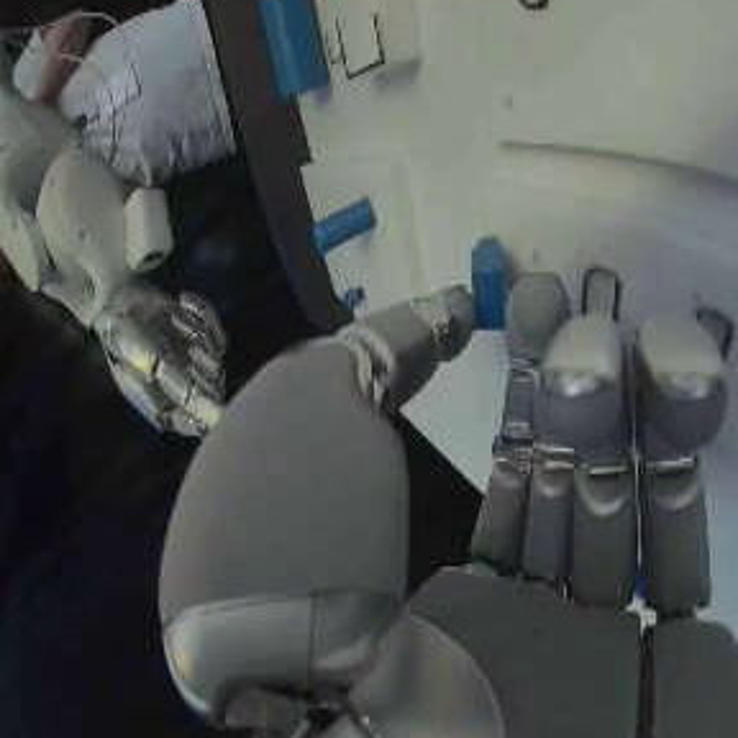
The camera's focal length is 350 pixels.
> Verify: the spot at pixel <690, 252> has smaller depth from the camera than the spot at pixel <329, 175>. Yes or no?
Yes.
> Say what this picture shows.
A grey robot hand reaches over a pale surface with blue pieces on it, with another robot hand off to the left.
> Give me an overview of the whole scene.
A large grey robotic hand with jointed fingers fills the foreground, with a blue piece by its thumb and fingertip. Beyond it is a pale surface with more blue pieces and some black outlines on it. On the left, a second robot arm with a shiny metallic hand hangs over a dark area.
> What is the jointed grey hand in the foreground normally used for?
Gripping and handling objects
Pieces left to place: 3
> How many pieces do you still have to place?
3 pieces
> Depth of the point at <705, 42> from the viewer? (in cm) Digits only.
3.7
